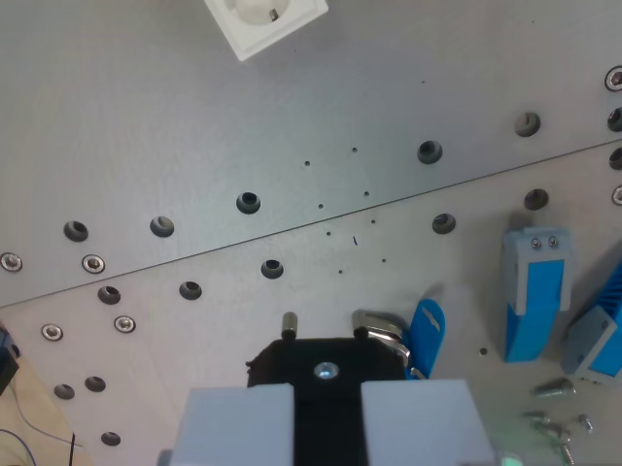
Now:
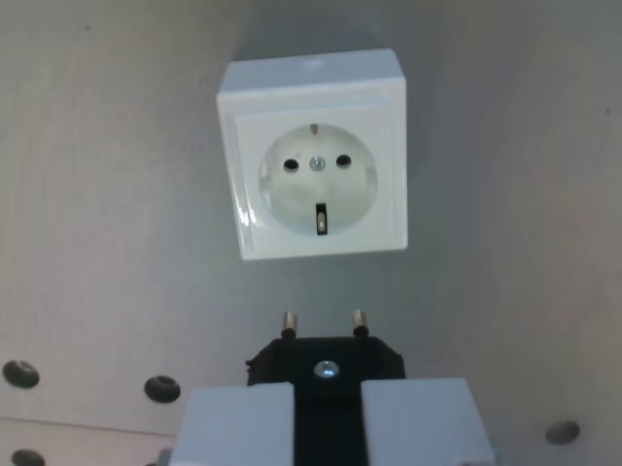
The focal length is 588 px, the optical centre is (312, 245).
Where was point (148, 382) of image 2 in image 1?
[237, 200]
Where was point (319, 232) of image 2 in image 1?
[273, 19]
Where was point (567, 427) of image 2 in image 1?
[529, 119]
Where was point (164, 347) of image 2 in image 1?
[236, 170]
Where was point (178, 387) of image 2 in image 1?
[257, 197]
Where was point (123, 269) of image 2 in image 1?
[190, 125]
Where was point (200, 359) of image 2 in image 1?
[261, 170]
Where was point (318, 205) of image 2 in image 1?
[270, 10]
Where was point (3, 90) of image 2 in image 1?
[82, 37]
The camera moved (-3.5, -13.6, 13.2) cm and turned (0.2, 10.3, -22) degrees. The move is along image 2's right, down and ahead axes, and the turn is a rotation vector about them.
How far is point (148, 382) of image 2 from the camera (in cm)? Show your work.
In image 1: (237, 200)
Lens distortion: small
Without the rotation = (237, 200) rotated by (-0.2, -10.3, 22) degrees = (152, 154)
Disparity in y = 154 - 382 = -228 px
Pixels from centre = 154 - 245 = -91 px
Depth = (focal length * move down - pixels from centre * move ahead) / disparity = (588 * (-13.6) - (-91) * 13.2) / (-228) = (-7996.8 - (-1201.2)) / (-228) = -6795.6 / (-228) = 29.8 cm
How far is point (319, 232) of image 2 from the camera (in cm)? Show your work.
In image 1: (273, 19)
Lens distortion: small
Without the rotation = (273, 19) rotated by (-0.2, -10.3, 22) degrees = (257, 0)
Disparity in y = 0 - 232 = -232 px
Pixels from centre = 0 - 245 = -245 px
Depth = (focal length * move down - pixels from centre * move ahead) / disparity = (588 * (-13.6) - (-245) * 13.2) / (-232) = (-7996.8 - (-3234)) / (-232) = -4762.8 / (-232) = 20.5 cm
